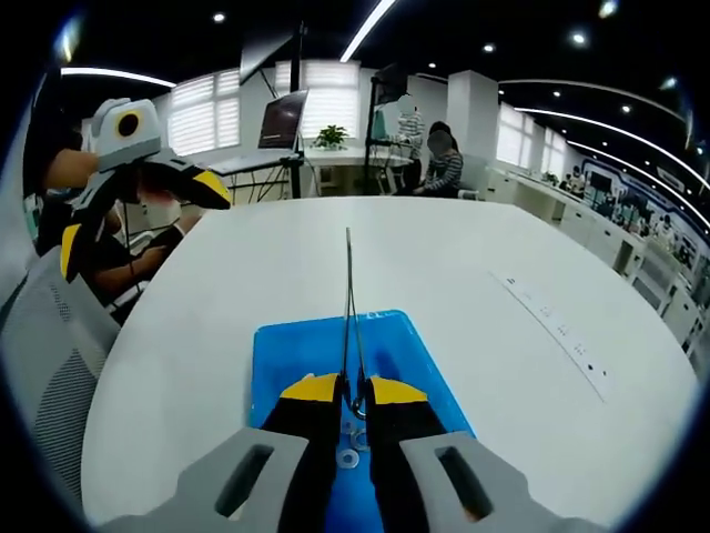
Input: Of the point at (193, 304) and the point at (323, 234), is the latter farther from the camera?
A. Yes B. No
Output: A.
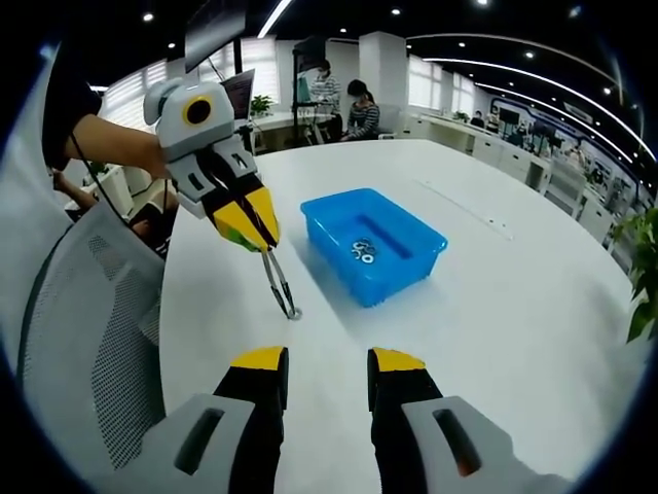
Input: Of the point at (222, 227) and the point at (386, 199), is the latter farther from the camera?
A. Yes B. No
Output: A.
